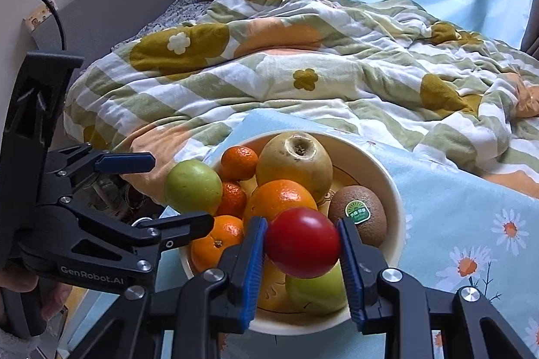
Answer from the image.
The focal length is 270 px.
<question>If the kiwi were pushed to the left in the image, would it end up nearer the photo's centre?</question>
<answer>yes</answer>
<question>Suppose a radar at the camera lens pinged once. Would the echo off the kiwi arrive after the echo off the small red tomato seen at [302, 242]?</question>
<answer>yes</answer>
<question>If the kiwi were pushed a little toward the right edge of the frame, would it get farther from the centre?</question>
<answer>yes</answer>
